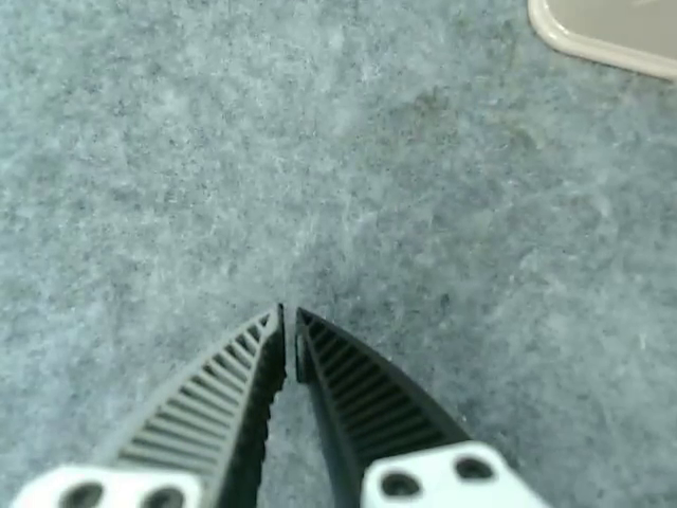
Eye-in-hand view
1. What distance is the point at x=416, y=28 from the camera at? I need it in metres. Leave out the unit.
0.180
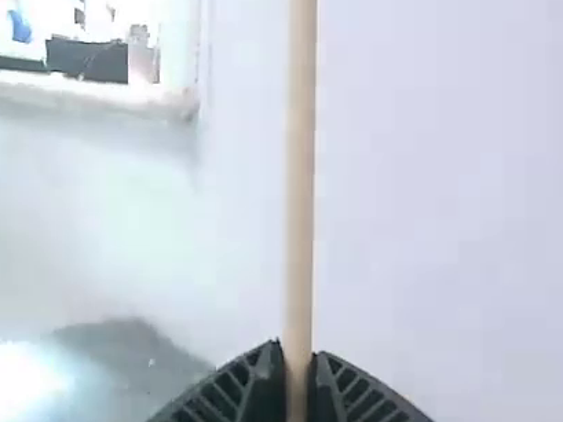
2. What distance is the point at x=208, y=57 from the camera at? I need it in metres. Leave out the unit.
0.665
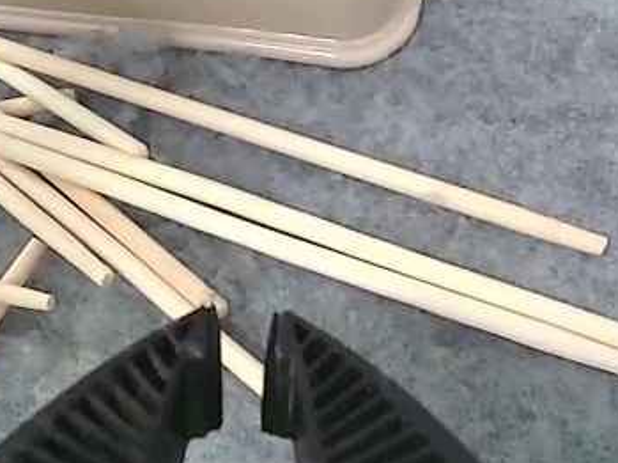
3. What distance is the point at x=48, y=295 from the camera at? I need it in metres. Leave out the unit.
0.184
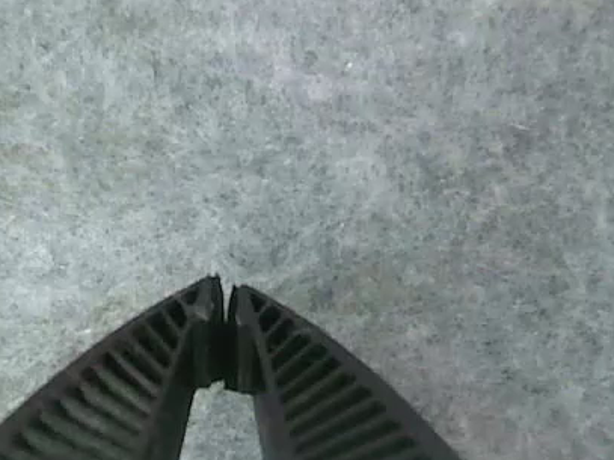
4. What distance is the point at x=193, y=122 from the camera at? I need it in metres. Leave out the unit.
0.137
